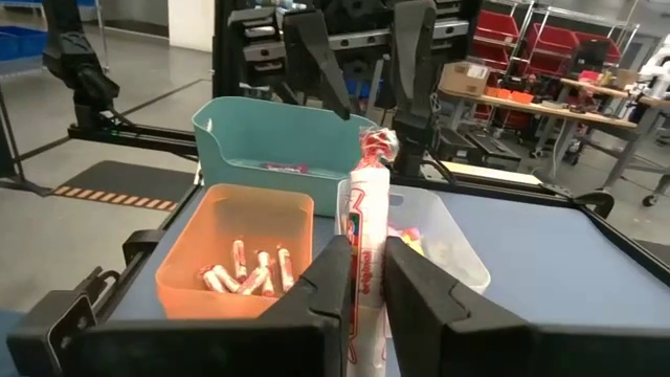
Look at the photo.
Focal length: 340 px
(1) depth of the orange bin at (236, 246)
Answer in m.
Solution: 0.405 m
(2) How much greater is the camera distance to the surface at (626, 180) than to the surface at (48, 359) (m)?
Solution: 3.314 m
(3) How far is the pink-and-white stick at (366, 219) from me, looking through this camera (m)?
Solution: 0.101 m
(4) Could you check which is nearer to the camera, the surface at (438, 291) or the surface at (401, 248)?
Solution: the surface at (438, 291)
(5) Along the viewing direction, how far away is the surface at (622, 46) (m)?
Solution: 4.201 m
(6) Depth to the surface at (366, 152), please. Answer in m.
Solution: 0.108 m
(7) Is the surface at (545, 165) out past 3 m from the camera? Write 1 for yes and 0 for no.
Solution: 1
